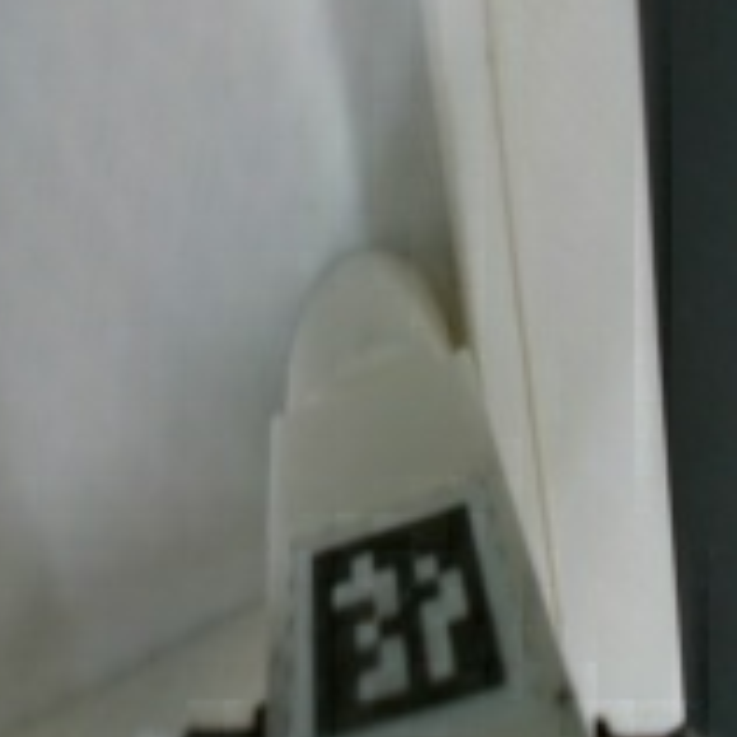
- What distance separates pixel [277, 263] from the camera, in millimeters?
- 138 millimeters.
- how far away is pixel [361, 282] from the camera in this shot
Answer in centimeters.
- 13.2 centimeters.
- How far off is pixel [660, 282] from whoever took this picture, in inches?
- 5.8 inches.
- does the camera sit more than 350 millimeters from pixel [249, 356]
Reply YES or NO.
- NO.
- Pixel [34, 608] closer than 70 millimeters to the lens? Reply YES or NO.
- NO.
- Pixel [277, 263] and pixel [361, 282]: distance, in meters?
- 0.017 meters.
